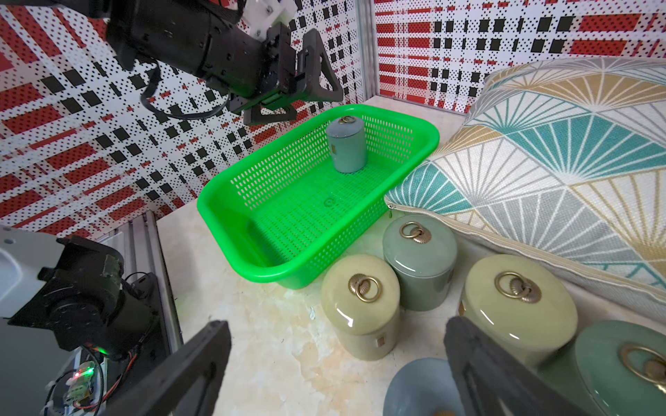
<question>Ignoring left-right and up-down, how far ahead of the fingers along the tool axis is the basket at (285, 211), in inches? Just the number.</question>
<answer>13</answer>
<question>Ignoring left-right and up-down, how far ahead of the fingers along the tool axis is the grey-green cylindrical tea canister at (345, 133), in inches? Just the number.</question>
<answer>16</answer>
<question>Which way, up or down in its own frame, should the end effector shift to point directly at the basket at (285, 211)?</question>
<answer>down</answer>
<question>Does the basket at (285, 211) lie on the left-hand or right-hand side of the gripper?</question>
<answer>left</answer>
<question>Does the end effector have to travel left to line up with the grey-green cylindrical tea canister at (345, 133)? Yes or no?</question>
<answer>no</answer>
